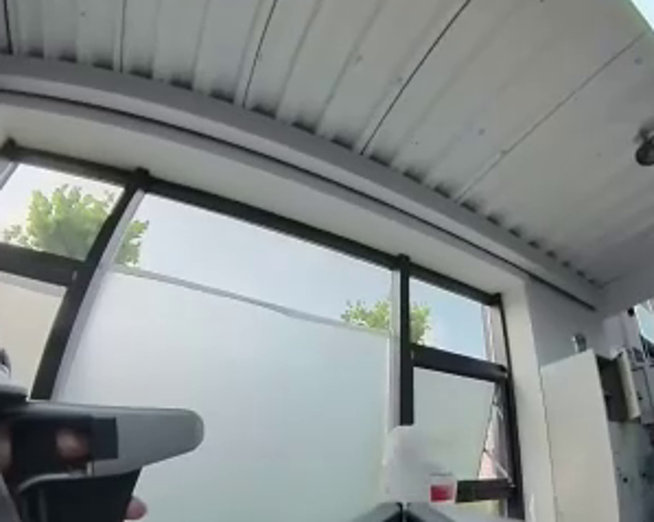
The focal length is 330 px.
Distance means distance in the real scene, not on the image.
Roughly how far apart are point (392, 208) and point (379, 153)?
0.337m

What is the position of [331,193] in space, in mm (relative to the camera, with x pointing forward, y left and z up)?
(1949, -20, 387)

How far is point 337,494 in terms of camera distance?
1350mm

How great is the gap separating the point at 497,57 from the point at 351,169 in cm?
95.4

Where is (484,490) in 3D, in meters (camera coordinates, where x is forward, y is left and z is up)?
(1.493, -0.906, -1.347)

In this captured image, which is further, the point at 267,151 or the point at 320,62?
the point at 267,151

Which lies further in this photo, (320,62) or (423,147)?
(423,147)

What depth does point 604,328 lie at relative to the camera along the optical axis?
8.067 feet

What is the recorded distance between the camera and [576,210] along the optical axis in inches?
77.55

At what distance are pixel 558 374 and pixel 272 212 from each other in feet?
6.756

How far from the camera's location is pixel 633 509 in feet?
3.088

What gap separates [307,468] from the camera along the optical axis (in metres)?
1.389

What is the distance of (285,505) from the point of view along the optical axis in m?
1.261

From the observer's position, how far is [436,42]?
1.439 meters

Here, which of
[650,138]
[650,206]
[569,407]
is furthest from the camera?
[650,206]

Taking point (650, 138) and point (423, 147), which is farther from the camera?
point (423, 147)

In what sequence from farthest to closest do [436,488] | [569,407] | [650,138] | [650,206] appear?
[650,206]
[569,407]
[650,138]
[436,488]

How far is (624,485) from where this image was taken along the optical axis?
1015mm

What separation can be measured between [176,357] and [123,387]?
275 mm

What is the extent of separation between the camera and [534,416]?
1.679 m

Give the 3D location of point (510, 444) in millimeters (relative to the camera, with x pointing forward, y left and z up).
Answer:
(1719, -1194, -1183)

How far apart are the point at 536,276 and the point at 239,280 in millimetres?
2180

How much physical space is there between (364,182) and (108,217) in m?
1.398
